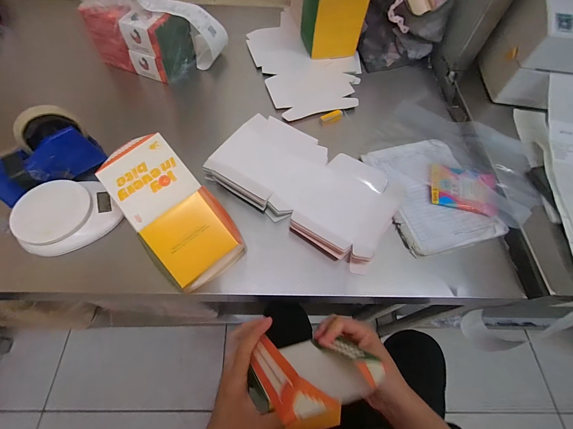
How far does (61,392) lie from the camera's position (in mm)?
995

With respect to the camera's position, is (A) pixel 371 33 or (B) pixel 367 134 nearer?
(B) pixel 367 134

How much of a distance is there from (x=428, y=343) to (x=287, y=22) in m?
0.86

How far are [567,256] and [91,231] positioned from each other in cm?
70.8

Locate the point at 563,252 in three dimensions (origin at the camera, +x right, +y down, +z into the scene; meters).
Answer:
(0.411, 0.057, 0.434)

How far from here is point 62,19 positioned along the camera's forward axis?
30.44 inches

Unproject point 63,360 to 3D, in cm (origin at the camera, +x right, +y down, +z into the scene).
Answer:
(-83.3, 54.4, 102.3)

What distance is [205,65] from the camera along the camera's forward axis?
622 mm

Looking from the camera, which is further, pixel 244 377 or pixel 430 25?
pixel 430 25

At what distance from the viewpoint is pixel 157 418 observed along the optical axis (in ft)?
3.37

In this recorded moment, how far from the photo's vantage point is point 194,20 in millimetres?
554

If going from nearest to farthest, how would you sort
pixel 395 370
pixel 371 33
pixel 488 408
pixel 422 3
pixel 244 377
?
pixel 244 377 → pixel 395 370 → pixel 422 3 → pixel 371 33 → pixel 488 408

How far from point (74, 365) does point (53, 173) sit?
96.0 centimetres

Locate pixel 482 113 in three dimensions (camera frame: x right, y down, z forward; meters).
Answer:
(0.396, -0.204, 0.583)

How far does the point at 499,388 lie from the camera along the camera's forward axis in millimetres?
1043

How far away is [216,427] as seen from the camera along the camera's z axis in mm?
291

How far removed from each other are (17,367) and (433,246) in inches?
55.28

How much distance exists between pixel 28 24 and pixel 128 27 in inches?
17.61

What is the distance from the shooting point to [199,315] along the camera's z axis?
0.90 metres

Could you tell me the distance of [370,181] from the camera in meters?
0.48

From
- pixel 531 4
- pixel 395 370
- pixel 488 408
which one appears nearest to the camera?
pixel 395 370

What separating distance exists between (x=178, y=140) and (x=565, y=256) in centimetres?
75.9

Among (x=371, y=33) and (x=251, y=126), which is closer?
(x=251, y=126)
